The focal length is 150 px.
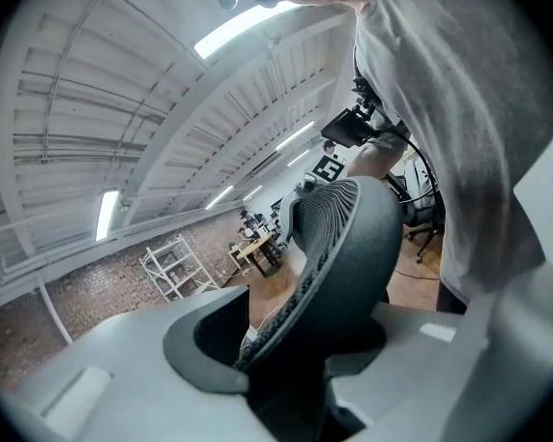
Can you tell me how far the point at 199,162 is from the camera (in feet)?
9.23

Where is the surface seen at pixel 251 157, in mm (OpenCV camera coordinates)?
(-758, -1988, 4260)

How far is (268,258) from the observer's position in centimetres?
334.6

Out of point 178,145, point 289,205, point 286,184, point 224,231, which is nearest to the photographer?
point 289,205

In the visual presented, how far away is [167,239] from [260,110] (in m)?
3.85

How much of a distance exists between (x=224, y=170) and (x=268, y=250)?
8.561 feet

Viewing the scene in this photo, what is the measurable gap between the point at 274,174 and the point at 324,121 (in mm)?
2410

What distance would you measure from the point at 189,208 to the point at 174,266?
6.180 ft

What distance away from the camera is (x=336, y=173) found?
278 millimetres

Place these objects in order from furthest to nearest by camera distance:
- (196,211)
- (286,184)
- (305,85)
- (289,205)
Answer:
(286,184), (196,211), (305,85), (289,205)

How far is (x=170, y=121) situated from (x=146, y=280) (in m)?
3.06

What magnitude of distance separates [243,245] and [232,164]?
9.188ft

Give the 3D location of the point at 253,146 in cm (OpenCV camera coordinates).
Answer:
(-62.3, -207.9, 375.7)

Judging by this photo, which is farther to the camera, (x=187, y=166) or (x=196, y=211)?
(x=196, y=211)

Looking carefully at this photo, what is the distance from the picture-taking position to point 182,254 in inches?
135.20

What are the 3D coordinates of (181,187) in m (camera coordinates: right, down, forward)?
(-2.339, -0.832, 3.137)

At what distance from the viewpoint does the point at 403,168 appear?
2441 mm

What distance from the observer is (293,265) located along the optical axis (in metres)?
2.85

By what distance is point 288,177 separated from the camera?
4.61m

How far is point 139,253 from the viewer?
8.123 feet

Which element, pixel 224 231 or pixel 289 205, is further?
pixel 224 231

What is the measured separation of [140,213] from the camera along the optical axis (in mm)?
2656
